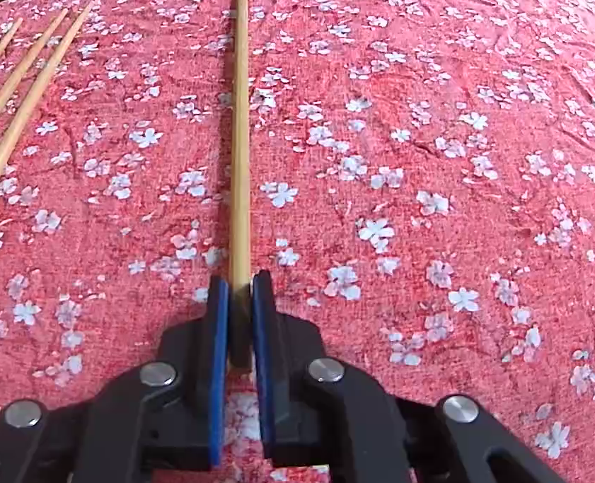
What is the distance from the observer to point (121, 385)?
0.245 ft

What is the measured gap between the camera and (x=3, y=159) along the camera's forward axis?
15.3cm

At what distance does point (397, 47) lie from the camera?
202 mm

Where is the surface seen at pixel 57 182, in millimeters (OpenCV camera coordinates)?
(-93, -21, 150)

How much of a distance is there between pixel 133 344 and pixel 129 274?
2.4cm

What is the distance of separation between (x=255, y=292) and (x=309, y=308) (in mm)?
22

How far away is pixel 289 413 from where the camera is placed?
78 millimetres

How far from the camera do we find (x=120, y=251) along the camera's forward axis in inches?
5.31

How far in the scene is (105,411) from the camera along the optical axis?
2.66 inches

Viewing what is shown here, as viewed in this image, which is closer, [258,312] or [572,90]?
[258,312]

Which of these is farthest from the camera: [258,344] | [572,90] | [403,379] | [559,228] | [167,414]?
[572,90]

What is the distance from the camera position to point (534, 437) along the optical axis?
0.105 metres

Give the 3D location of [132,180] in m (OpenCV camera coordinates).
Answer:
(-0.061, -0.022, 0.151)

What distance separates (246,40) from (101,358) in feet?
0.531

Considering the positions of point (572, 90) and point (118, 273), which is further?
point (572, 90)

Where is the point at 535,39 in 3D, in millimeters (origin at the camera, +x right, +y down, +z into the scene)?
(153, -117, 219)

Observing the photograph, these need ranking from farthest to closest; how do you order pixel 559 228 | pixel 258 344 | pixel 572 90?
pixel 572 90 > pixel 559 228 > pixel 258 344

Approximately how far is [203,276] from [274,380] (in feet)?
0.184

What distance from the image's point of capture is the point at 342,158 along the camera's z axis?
15.8 cm

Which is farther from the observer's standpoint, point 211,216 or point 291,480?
point 211,216

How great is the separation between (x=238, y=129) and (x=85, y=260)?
7.5 centimetres

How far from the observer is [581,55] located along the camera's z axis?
0.214 metres

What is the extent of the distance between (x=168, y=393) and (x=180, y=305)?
51 millimetres
